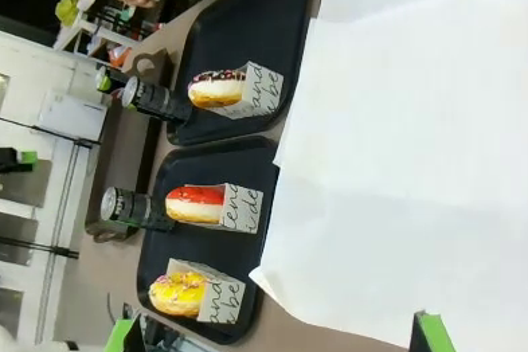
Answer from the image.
[request] Which of the white paper at pixel (438,121) or the donuts at pixel (218,89) is the shorter distance from the camera?
[reply] white paper
[request] Measure the width of the donuts at pixel (218,89) from the image. Answer in metres. A rough figure will do. Just the number.
[reply] 0.04
